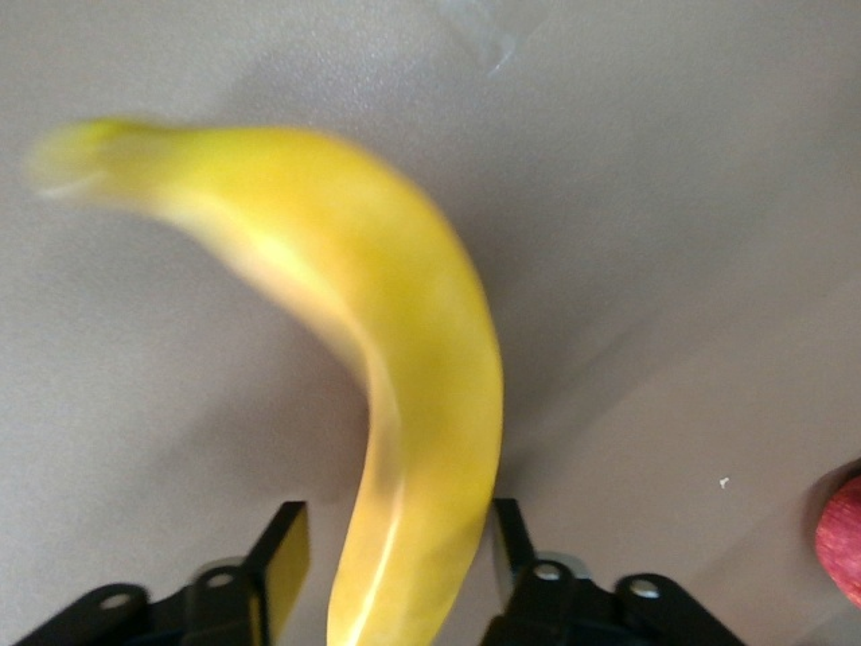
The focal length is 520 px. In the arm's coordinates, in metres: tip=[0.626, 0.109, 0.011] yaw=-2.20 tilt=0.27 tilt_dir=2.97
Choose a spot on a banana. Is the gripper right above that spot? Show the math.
Banana: at (405, 403)
Going straight down, the gripper lands at: (402, 526)
Gap right in the image ~ 0.002 m
Gap up in the image ~ 0.056 m
Image right, in the arm's axes = (cos(yaw), sin(yaw)) = (cos(-2.20), sin(-2.20)) = (-0.589, -0.808)
Image up, in the arm's axes = (-sin(yaw), cos(yaw)) = (0.808, -0.589)
Move = gap right * image right + gap up * image up = 0.002 * (-0.589, -0.808) + 0.056 * (0.808, -0.589) = (0.044, -0.035) m
Goal = tip + move = (0.626, 0.109) + (0.044, -0.035) = (0.670, 0.074) m
Distance to move = sqrt(0.044**2 + (-0.035)**2) = 0.056 m
Lined up (within 0.02 m)? 0.056 >= 0.02, so no
